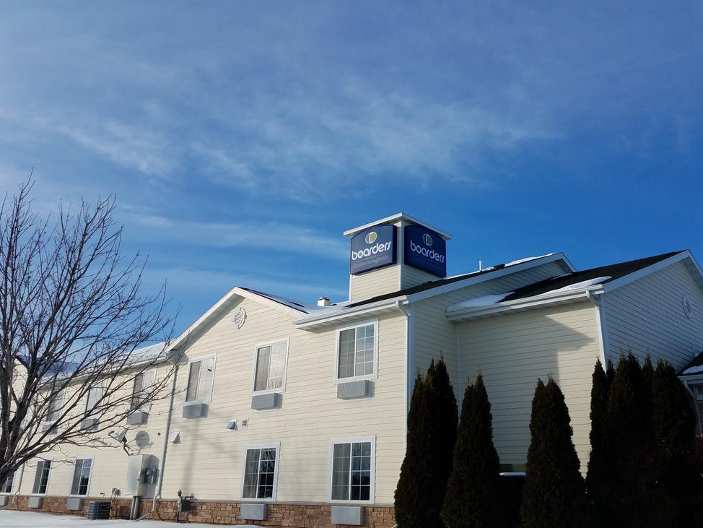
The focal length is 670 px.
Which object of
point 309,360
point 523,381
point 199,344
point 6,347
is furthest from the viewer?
point 199,344

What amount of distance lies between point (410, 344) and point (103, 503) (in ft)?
38.5

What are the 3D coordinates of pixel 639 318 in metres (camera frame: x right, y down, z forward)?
(6.50, 1.23, 14.79)

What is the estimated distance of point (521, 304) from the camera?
1409 cm

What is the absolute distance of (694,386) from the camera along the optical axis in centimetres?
1430

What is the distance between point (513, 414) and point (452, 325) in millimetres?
2620

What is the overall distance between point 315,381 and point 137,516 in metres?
7.35

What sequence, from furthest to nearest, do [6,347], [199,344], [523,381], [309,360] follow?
[199,344]
[309,360]
[523,381]
[6,347]

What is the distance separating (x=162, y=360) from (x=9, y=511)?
7907 millimetres

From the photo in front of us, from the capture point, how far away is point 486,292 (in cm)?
1659

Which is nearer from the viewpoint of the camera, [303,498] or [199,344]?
[303,498]

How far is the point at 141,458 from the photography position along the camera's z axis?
19.8 m

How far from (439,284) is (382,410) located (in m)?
3.44

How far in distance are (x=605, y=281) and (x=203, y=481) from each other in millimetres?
11439

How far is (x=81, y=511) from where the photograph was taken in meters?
21.5

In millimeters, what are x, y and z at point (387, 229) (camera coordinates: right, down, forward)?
(1039, -993, 19208)

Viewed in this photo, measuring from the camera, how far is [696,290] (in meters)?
18.0

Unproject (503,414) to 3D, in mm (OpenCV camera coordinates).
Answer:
(3196, 3175, 13944)

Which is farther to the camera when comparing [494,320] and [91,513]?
[91,513]

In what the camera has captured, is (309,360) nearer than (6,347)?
No

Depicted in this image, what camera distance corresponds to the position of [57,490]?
22.9 m

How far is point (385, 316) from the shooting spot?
1498 centimetres

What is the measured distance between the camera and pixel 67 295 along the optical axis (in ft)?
29.3
